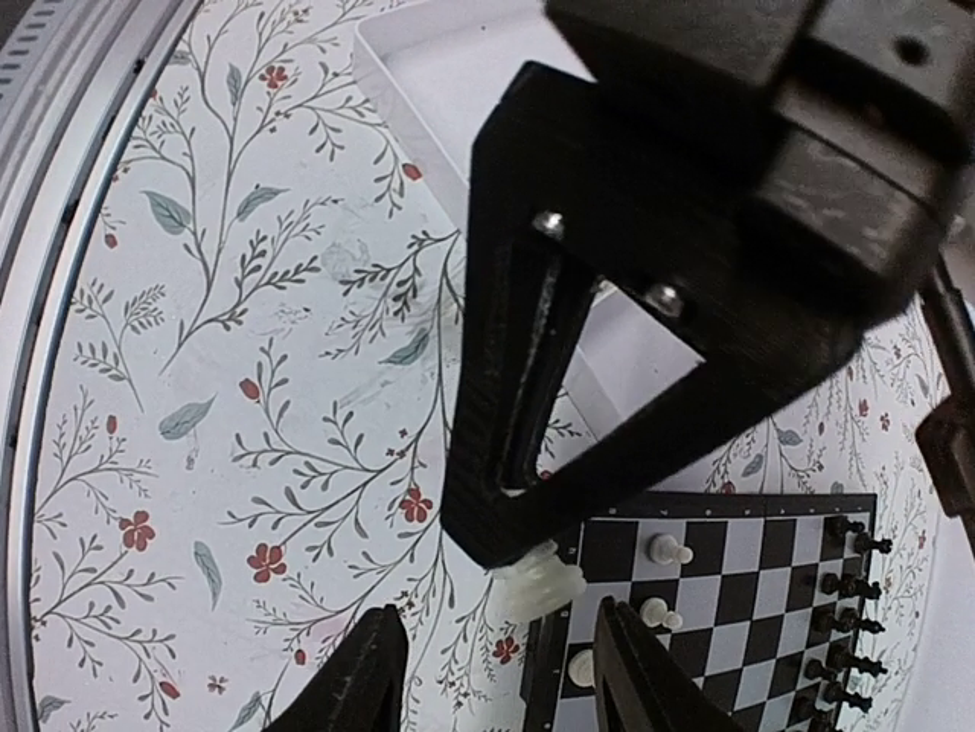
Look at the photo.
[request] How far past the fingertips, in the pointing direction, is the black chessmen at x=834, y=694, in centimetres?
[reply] 7.7 centimetres
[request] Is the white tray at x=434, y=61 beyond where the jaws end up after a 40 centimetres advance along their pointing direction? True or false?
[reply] false
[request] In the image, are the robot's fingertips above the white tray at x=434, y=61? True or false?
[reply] false
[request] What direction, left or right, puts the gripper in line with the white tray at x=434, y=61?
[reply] left
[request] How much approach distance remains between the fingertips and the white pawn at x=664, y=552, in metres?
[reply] 0.112 metres
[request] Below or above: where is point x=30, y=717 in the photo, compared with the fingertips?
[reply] below
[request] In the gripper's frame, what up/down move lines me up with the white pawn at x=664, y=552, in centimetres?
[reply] down: 10.0 centimetres
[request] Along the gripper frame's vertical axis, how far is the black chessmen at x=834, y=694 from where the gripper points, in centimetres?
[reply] down: 24.9 centimetres
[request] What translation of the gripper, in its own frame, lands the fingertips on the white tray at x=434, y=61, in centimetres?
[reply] left: 3.1 centimetres, then up: 13.1 centimetres, then forward: 24.8 centimetres
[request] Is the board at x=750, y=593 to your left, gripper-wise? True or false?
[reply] false
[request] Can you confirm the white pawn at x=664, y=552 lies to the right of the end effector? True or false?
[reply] true
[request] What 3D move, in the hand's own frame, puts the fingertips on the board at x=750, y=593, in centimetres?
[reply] right: 15.4 centimetres, then down: 14.9 centimetres, then forward: 11.6 centimetres
